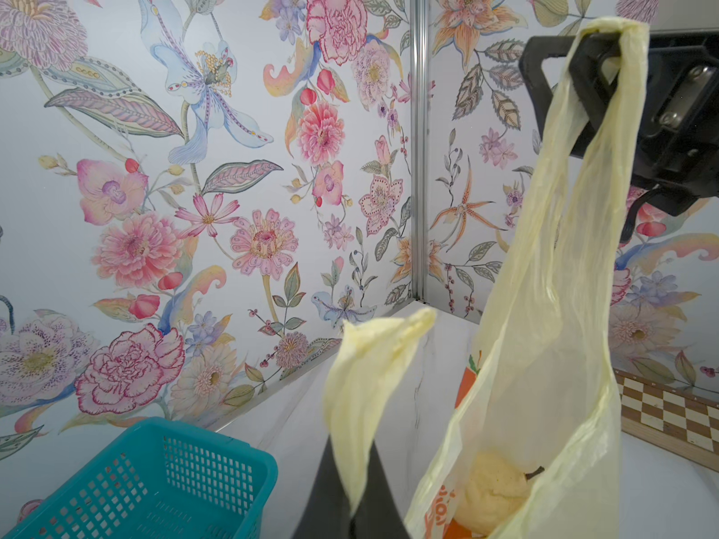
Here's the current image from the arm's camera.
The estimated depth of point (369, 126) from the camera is 740 mm.
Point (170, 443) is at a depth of 451 mm.
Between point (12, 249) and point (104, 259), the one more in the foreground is point (12, 249).
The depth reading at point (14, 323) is 392 mm.
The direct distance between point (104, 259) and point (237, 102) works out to 323 mm.
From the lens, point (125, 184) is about 441 mm away.
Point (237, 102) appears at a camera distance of 526 mm.
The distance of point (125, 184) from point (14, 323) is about 222 mm.
